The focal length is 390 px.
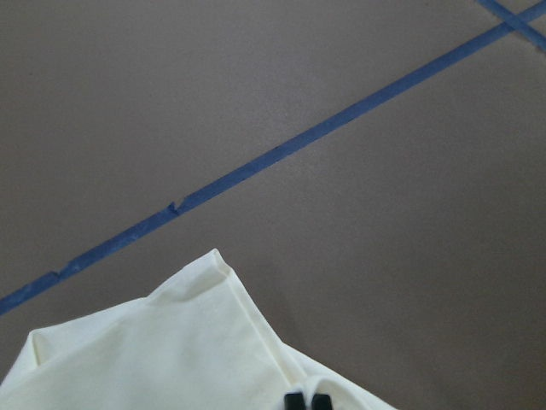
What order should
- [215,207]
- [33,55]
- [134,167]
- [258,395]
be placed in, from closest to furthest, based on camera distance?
[258,395]
[215,207]
[134,167]
[33,55]

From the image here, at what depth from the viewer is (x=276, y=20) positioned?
0.313m

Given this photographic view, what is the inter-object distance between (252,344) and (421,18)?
0.844ft

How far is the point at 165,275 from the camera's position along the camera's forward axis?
0.228 m

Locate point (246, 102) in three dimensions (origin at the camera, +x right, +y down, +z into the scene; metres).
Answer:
(-0.020, -0.071, 0.279)

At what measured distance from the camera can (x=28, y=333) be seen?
0.224m

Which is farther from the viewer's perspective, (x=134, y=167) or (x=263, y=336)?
(x=134, y=167)

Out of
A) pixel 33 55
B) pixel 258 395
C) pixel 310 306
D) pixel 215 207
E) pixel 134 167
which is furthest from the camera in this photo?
pixel 33 55

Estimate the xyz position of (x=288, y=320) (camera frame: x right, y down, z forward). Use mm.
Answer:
(8, 61, 206)

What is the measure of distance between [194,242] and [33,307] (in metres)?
0.102

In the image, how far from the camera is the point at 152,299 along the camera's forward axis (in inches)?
8.28

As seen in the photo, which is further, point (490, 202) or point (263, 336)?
point (490, 202)

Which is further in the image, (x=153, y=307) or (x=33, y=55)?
(x=33, y=55)

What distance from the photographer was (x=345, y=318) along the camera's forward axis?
0.203m

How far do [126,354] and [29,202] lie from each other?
5.42 inches

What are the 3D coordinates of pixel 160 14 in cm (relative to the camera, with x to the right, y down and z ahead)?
(-9.7, -16.1, 33.7)

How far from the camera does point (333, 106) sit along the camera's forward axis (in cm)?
26.6

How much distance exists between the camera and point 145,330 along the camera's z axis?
204 millimetres

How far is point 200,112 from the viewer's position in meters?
0.281

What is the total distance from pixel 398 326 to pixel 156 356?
0.123m

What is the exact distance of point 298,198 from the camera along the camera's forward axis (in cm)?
23.9

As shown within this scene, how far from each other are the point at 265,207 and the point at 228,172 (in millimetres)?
37

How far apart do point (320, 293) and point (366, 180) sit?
7.4cm
